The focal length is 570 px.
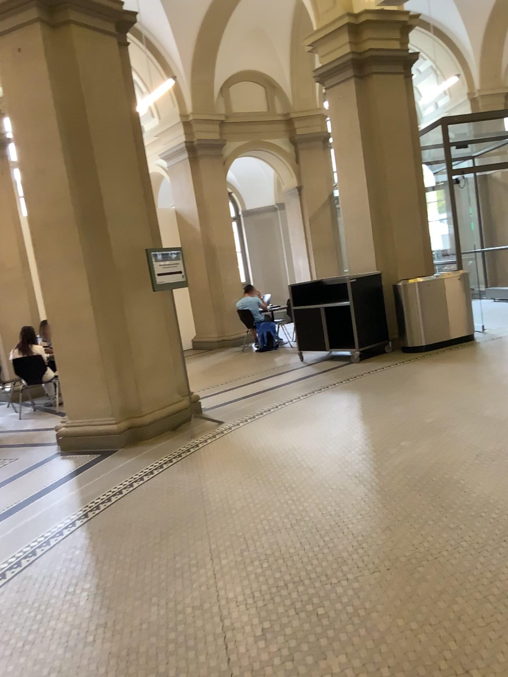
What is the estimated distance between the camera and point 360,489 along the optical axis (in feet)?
11.6

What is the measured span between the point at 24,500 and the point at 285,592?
251 centimetres

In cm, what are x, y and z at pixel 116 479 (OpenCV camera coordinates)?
(-108, 110, 439)

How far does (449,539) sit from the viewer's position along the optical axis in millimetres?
2764

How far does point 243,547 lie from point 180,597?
1.60 feet

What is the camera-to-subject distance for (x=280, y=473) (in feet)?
13.3

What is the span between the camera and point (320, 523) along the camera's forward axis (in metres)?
3.16

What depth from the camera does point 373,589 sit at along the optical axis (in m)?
2.46

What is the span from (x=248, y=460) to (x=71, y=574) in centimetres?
170

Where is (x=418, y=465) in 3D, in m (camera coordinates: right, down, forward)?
(1.08, 0.86, 3.75)

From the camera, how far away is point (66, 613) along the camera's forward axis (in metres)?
2.67

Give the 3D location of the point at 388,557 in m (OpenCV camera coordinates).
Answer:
(0.64, 1.05, 2.69)

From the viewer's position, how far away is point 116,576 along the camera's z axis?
9.61 ft

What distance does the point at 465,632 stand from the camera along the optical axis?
212 centimetres

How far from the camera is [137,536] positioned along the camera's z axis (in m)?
3.35
